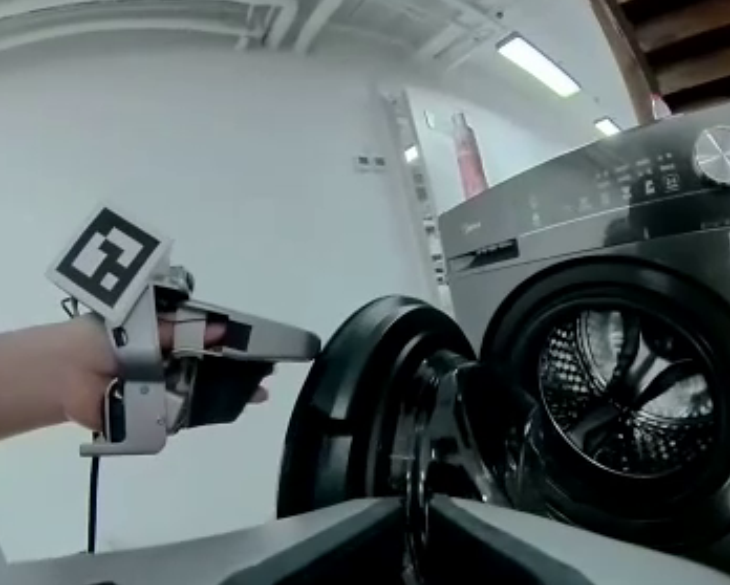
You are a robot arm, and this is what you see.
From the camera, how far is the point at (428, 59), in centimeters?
207.4
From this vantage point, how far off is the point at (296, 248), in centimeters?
152.9
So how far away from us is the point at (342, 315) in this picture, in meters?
1.599
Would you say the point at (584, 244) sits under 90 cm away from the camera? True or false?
True
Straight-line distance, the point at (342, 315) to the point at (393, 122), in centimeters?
127.8
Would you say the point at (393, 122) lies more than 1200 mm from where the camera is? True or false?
True
